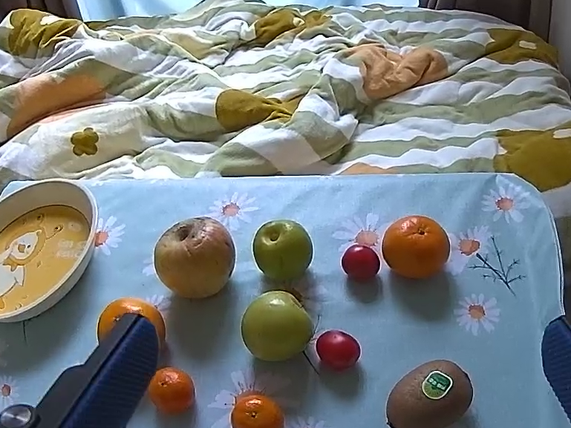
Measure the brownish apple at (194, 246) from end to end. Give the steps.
True span: about 7.0 cm
Edges: (194, 217), (194, 299)
Span in the image = 299 - 217 = 82 px
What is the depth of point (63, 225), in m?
0.45
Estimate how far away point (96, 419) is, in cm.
7.5
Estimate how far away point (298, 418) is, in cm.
31.0
